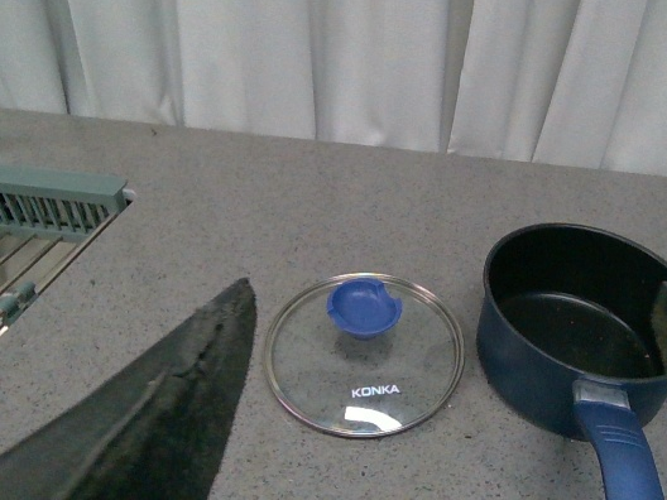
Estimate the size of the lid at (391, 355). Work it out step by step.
True size ≈ 16.5 cm
Edge pixels: (264, 355), (462, 355)
Size in the image = 462 - 264 = 198 px
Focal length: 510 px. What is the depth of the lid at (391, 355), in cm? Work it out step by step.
Depth = focal length * true size / size in the image = 510 * 16.5 / 198 = 42.5 cm
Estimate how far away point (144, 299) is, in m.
0.461
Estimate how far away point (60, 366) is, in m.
0.395
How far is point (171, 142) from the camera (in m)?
0.714
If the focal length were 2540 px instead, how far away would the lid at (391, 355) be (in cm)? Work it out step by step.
Depth = focal length * true size / size in the image = 2540 * 16.5 / 198 = 211.7 cm
